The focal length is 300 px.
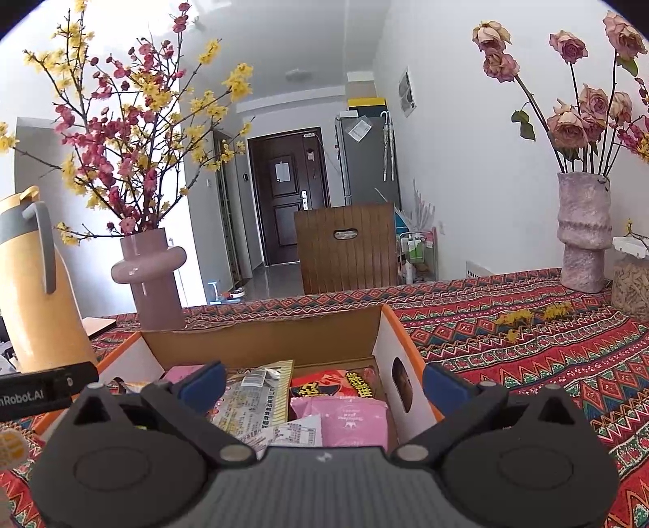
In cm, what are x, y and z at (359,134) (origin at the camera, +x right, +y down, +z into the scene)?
(34.7, -159.0, 272.0)

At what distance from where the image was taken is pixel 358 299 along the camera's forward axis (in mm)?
586

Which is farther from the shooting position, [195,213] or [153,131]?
[195,213]

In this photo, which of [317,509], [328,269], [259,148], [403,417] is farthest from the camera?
[259,148]

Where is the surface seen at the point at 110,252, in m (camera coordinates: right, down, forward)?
(-2.300, -0.438, 2.609)

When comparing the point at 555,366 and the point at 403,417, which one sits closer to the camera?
the point at 403,417

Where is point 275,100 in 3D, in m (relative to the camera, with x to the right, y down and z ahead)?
(-0.747, -2.892, 3.825)

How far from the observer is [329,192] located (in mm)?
4557

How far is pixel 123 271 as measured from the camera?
435 mm

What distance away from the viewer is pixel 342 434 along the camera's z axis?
183 millimetres

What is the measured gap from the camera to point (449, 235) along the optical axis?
1.661 meters

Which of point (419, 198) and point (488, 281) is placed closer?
point (488, 281)

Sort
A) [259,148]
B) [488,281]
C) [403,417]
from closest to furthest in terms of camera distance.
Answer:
1. [403,417]
2. [488,281]
3. [259,148]

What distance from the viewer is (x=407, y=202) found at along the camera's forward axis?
2618 millimetres

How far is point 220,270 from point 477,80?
2976 millimetres

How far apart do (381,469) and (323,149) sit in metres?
4.751

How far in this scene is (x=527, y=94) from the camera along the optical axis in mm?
376

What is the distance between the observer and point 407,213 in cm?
269.0

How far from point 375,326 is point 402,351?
0.095m

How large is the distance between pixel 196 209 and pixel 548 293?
9.623ft

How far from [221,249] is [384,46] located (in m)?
2.792

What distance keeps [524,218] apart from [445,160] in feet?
2.690

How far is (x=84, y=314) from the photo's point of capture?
286.1 cm
